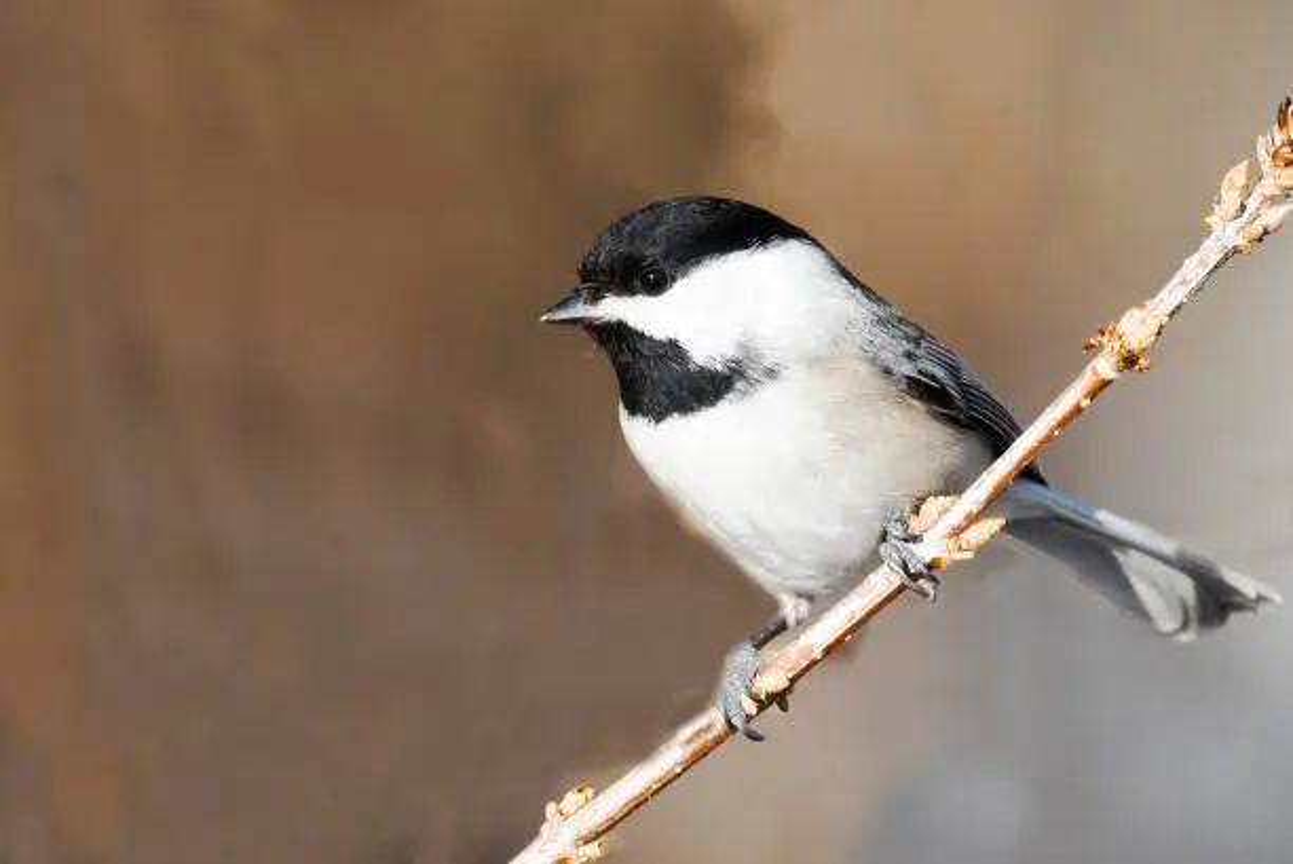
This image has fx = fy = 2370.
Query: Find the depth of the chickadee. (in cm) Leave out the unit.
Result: 36.5
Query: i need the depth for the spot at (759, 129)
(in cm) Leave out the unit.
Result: 45.1
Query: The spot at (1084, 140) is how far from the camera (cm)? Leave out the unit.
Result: 52.3
